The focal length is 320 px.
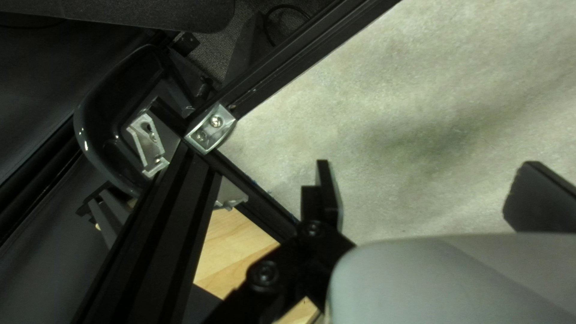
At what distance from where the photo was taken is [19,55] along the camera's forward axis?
0.60 m

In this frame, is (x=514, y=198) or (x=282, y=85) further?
(x=282, y=85)

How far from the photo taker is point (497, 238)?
0.266 ft

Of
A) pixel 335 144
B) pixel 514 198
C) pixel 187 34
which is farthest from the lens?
pixel 187 34

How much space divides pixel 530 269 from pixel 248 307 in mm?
70

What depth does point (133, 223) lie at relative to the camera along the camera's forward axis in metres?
0.16

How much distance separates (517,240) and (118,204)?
24.8 centimetres

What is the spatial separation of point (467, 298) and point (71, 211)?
59.1 cm

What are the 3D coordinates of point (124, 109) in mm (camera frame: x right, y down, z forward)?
(-127, -41, 251)

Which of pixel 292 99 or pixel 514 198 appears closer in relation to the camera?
pixel 514 198

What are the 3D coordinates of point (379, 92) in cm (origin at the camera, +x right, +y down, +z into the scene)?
(6.2, -4.8, 21.8)

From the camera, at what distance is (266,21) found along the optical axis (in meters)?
1.02

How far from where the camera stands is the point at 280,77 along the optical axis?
0.693 feet

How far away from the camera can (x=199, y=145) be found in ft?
0.73

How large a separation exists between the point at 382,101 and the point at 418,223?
13.9 centimetres

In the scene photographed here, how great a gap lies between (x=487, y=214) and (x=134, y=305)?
0.29 m

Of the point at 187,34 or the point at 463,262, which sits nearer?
the point at 463,262

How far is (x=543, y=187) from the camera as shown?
0.13 m

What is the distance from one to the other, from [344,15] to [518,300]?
0.17m

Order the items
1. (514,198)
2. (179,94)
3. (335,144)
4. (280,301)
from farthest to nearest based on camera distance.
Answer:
(179,94) > (335,144) > (514,198) > (280,301)

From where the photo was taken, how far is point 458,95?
0.22 m

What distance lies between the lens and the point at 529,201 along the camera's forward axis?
0.14 meters

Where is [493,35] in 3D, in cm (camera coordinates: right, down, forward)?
(12.5, -7.7, 19.5)
